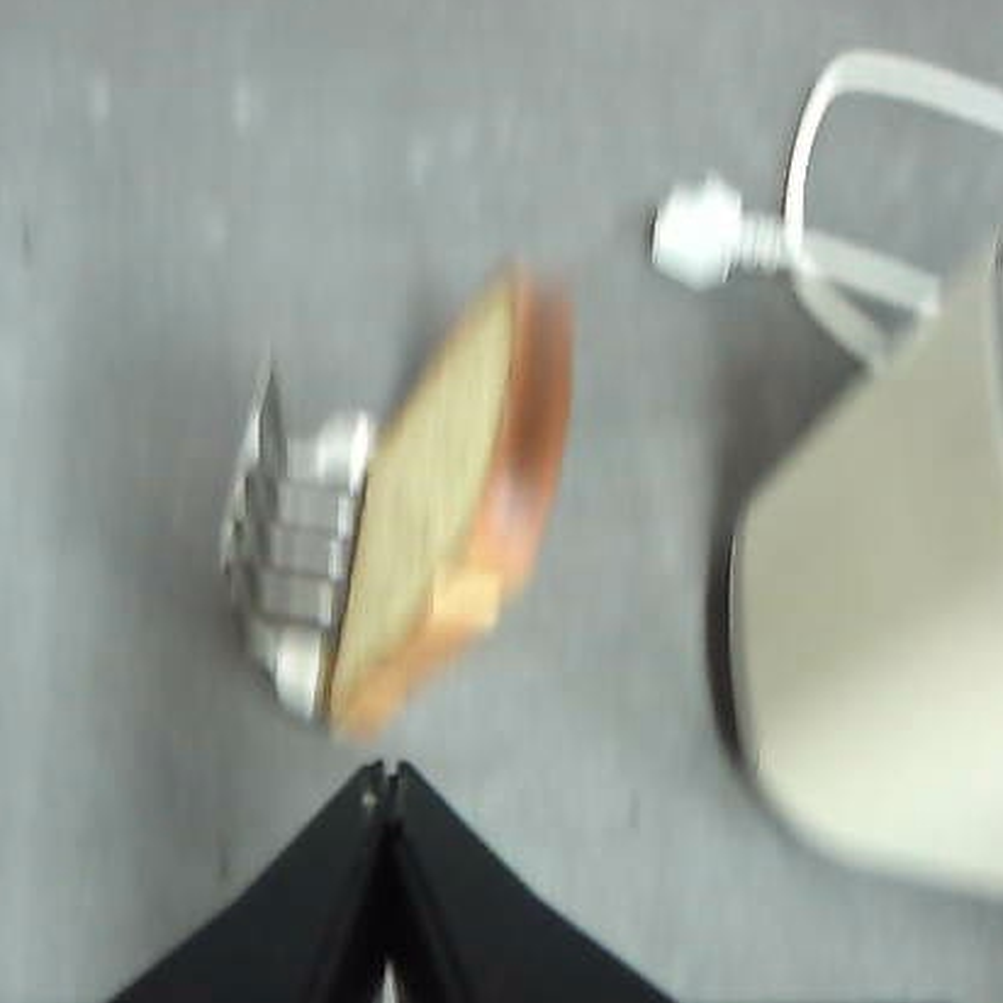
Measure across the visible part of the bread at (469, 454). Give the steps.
Real size ≈ 14.1 cm
Endpoints: (390, 714), (524, 274)
Size in the image = √((524 − 390)² + (714 − 274)²) = 460 px
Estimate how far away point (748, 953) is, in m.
0.38
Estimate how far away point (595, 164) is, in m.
0.54
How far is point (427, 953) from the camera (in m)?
0.09
